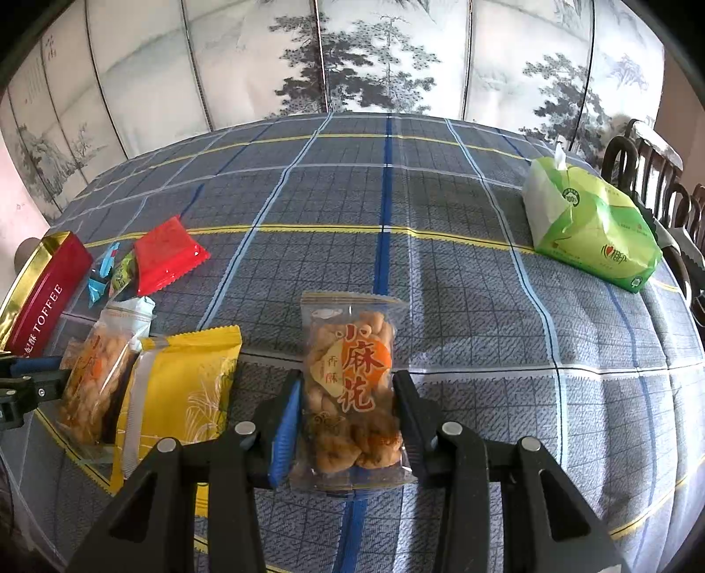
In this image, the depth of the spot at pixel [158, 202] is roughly 10.4 inches.
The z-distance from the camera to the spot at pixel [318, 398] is 4.1 inches.
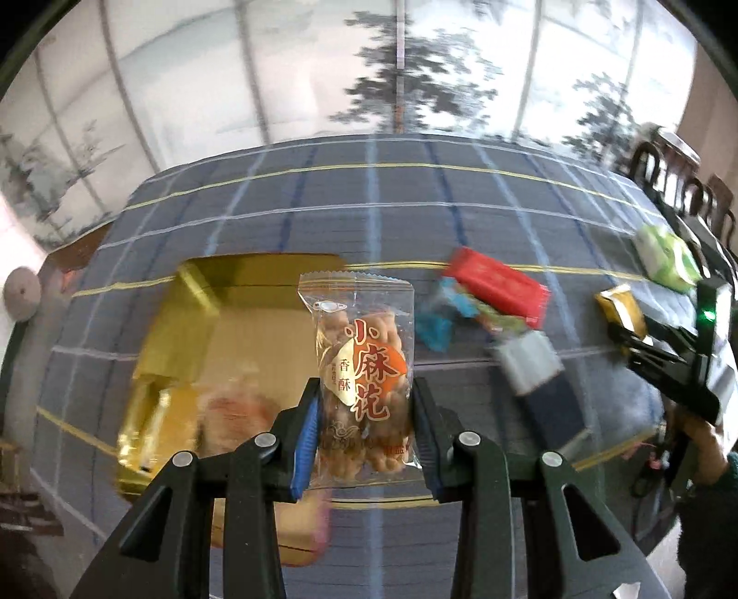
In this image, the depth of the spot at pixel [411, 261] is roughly 11.5 inches.
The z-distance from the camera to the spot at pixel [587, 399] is 7.9 inches.
